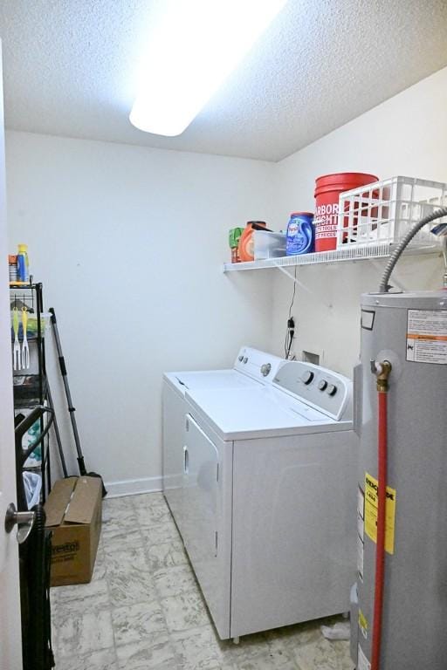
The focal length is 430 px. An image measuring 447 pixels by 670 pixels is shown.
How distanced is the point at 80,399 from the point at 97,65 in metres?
1.98

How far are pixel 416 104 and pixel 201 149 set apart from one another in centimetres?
145

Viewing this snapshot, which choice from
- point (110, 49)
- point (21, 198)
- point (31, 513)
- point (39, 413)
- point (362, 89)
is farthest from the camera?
point (21, 198)

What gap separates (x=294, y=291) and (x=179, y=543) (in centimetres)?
176

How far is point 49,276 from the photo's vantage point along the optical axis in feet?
9.21

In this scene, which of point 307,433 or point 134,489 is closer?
point 307,433

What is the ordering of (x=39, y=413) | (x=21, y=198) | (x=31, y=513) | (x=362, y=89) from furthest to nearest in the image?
(x=21, y=198), (x=362, y=89), (x=39, y=413), (x=31, y=513)

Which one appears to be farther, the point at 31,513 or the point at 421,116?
the point at 421,116

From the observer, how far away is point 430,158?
6.11ft

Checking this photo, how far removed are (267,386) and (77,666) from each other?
1560mm

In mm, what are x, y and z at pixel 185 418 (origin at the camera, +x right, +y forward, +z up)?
(-209, 2393, -459)

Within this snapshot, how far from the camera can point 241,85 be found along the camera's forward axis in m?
2.00

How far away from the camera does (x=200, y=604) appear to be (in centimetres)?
208

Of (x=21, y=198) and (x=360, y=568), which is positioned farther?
(x=21, y=198)

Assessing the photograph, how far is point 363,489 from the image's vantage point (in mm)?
1327

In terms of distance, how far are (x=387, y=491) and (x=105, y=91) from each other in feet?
6.89

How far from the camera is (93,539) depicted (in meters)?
2.34

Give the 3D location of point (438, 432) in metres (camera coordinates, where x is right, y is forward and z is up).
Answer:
(0.53, 1.07, -0.24)

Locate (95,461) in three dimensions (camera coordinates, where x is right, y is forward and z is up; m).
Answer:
(-0.89, 3.02, -0.88)

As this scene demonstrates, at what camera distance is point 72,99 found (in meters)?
2.21

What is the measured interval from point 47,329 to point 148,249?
0.86m

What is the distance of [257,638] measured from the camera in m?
1.90

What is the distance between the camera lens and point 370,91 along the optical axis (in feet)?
6.70
